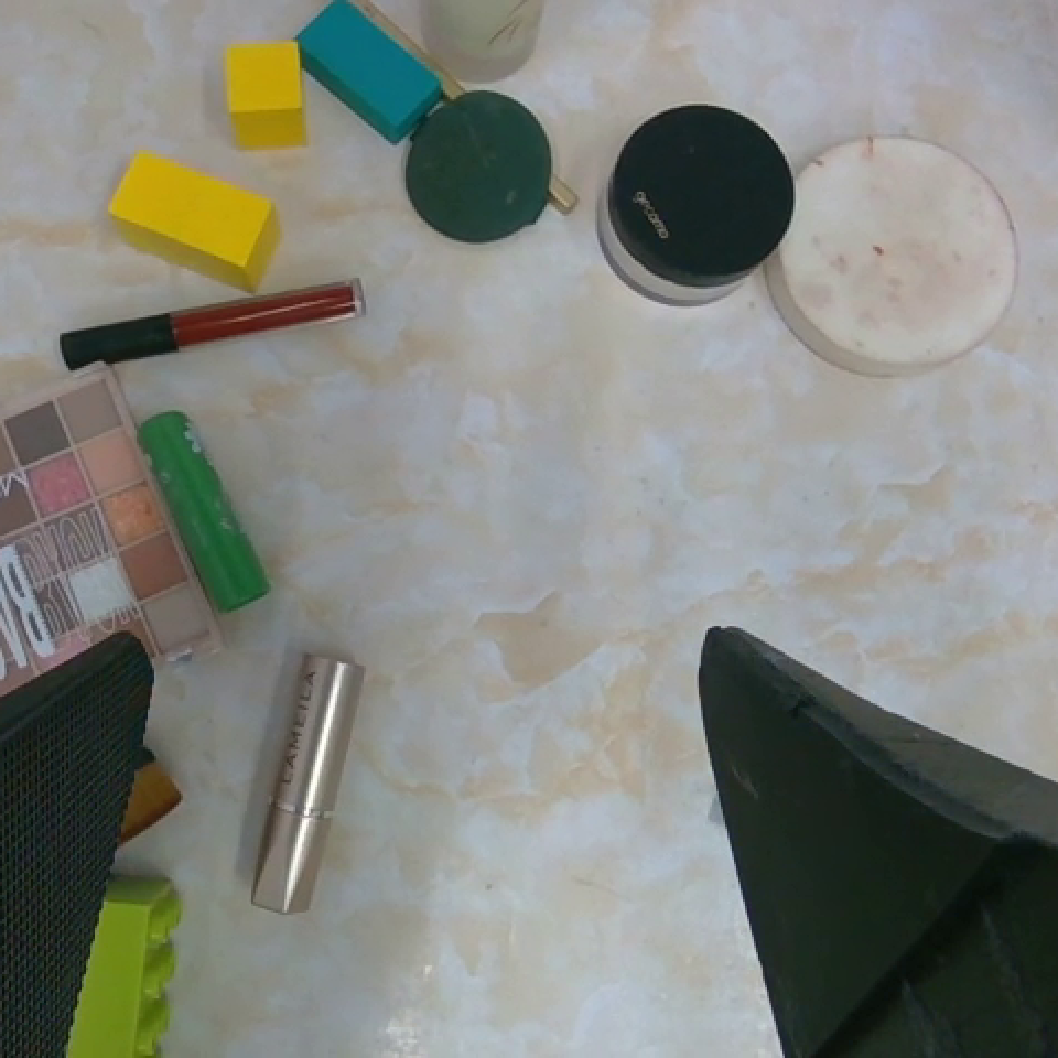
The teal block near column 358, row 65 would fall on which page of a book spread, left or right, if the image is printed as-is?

left

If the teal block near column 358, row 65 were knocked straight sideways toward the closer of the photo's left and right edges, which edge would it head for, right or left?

left

